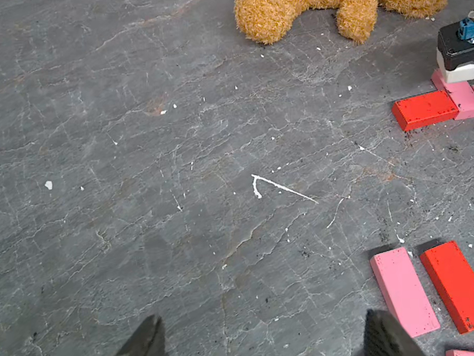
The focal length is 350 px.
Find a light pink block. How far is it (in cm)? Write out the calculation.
Position in the image: (402, 290)
Edge pixels: (385, 301), (421, 285)
Size in the image = sqrt((421 - 385)^2 + (301 - 285)^2) = 39 px
Physical size ≈ 3.0 cm
Distance from the camera = focal length * physical size / size in the image = 350 * 3.0 / 39 = 26.9 cm
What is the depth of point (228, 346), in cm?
26.7
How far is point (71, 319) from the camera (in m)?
0.28
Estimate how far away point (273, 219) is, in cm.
32.0
